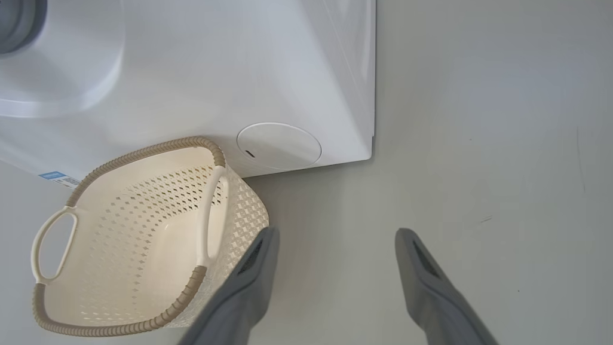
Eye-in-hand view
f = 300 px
As seen in the photo, which lies farther from the camera: the spot at pixel column 520, row 99 or the spot at pixel column 429, row 76? Answer in JSON. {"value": "spot at pixel column 429, row 76"}
Which one is deeper in the image, the spot at pixel column 481, row 192 or the spot at pixel column 444, row 78? Answer in JSON. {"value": "spot at pixel column 444, row 78"}
In this picture, how far from the camera is the spot at pixel column 33, row 137 (centimeters)? Answer in JSON. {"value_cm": 41.1}
